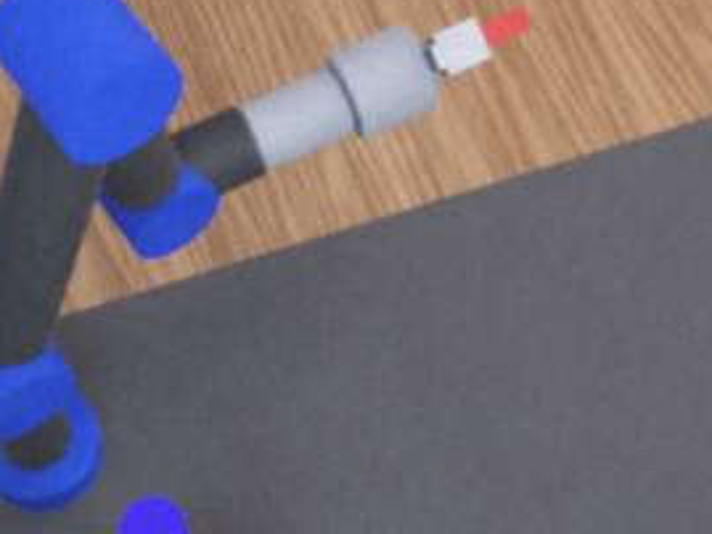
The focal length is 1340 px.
What distance separates the surface at (x=99, y=434) from the surface at (x=99, y=392)? 49 mm.
Estimate the distance between the camera and the surface at (x=422, y=80). 833 mm.
depth from camera for the surface at (x=19, y=315) 703 mm.
